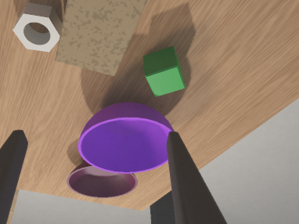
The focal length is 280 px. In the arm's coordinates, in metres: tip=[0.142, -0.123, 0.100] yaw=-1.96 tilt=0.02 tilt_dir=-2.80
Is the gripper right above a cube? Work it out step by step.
Cube: pixel (163, 71)
Where the gripper would land: (103, 32)
Offset right in the image: about 0.049 m
Offset up in the image: about -0.056 m
Image right, in the arm's axes = (cos(yaw), sin(yaw)) = (cos(-1.96), sin(-1.96)) = (-0.379, -0.925)
Image up, in the arm's axes = (-sin(yaw), cos(yaw)) = (0.925, -0.379)
Move = offset right * image right + offset up * image up = 0.049 * (-0.379, -0.925) + (-0.056) * (0.925, -0.379) = (-0.070, -0.024) m
New position = tip + move = (0.142, -0.123) + (-0.070, -0.024) = (0.072, -0.147) m
Length of the move = sqrt((-0.070)^2 + (-0.024)^2) = 0.074 m
Lined up (within 0.02 m)? 0.074 >= 0.02, so no
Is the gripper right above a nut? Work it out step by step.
Nut: pixel (33, 36)
Where the gripper would land: (103, 32)
Offset right in the image: about -0.061 m
Offset up in the image: about -0.037 m
Image right, in the arm's axes = (cos(yaw), sin(yaw)) = (cos(-1.96), sin(-1.96)) = (-0.379, -0.925)
Image up, in the arm's axes = (-sin(yaw), cos(yaw)) = (0.925, -0.379)
Move = offset right * image right + offset up * image up = -0.061 * (-0.379, -0.925) + (-0.037) * (0.925, -0.379) = (-0.011, 0.070) m
New position = tip + move = (0.142, -0.123) + (-0.011, 0.070) = (0.131, -0.053) m
Length of the move = sqrt((-0.011)^2 + 0.070^2) = 0.071 m
Lined up (within 0.02 m)? 0.071 >= 0.02, so no
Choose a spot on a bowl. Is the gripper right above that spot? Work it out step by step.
Bowl: pixel (125, 139)
Where the gripper would land: (103, 32)
Offset right in the image: about 0.019 m
Offset up in the image: about -0.184 m
Image right, in the arm's axes = (cos(yaw), sin(yaw)) = (cos(-1.96), sin(-1.96)) = (-0.379, -0.925)
Image up, in the arm's axes = (-sin(yaw), cos(yaw)) = (0.925, -0.379)
Move = offset right * image right + offset up * image up = 0.019 * (-0.379, -0.925) + (-0.184) * (0.925, -0.379) = (-0.177, 0.052) m
New position = tip + move = (0.142, -0.123) + (-0.177, 0.052) = (-0.035, -0.071) m
Length of the move = sqrt((-0.177)^2 + 0.052^2) = 0.184 m
Lined up (within 0.02 m)? 0.184 >= 0.02, so no
